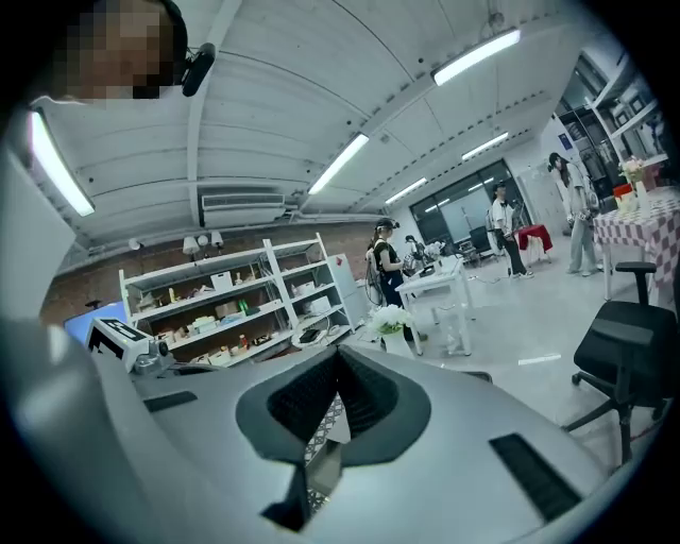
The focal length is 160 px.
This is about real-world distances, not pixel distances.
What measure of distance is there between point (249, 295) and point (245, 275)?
0.351 meters

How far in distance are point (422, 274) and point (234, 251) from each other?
292.5 cm

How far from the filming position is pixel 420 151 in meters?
2.714

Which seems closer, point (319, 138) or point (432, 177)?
point (319, 138)

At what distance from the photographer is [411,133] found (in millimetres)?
2129

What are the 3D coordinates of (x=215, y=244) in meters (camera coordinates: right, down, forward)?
(-1.716, -0.316, 1.871)

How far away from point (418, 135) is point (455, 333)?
10.406ft

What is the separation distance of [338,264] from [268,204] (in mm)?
1635

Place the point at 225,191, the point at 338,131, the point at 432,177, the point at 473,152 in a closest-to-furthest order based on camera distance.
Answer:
the point at 338,131 → the point at 225,191 → the point at 473,152 → the point at 432,177

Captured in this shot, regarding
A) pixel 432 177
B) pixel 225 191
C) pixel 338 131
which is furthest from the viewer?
pixel 432 177

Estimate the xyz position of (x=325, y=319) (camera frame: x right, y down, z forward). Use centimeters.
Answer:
(-26.5, 91.3, 277.9)

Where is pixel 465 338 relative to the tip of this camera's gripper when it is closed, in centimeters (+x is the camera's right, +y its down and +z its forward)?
(112.7, 57.7, 105.2)

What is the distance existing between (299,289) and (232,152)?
6.953ft

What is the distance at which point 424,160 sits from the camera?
115.82 inches

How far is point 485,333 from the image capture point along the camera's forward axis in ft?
4.310

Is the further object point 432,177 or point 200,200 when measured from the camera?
point 432,177

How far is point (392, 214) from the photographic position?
5086mm

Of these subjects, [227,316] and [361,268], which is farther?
[361,268]

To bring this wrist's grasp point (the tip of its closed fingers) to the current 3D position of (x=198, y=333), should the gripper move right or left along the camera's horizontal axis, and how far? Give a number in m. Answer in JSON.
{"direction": "left", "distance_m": 1.679}

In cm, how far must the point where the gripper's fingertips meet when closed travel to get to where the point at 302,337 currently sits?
213.6

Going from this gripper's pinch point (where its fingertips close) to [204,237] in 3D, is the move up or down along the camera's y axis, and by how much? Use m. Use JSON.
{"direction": "up", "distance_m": 0.462}

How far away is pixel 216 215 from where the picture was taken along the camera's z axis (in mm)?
1966

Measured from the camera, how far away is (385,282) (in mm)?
1766

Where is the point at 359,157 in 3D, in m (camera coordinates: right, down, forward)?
(0.336, -1.940, 2.502)

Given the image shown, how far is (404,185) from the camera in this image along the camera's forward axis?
3.933m

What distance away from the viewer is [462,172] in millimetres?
3463

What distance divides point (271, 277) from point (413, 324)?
192.0 centimetres
